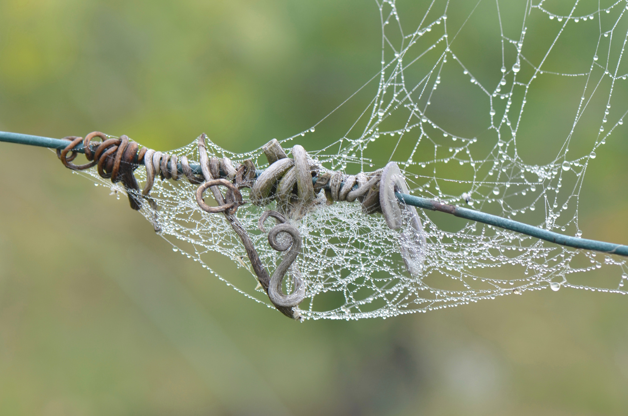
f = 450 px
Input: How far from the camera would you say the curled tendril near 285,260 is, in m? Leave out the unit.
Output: 0.091
